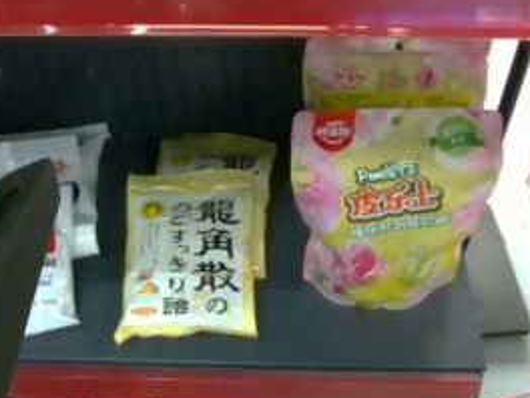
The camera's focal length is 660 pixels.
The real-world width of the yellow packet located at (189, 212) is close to 11.7 centimetres.
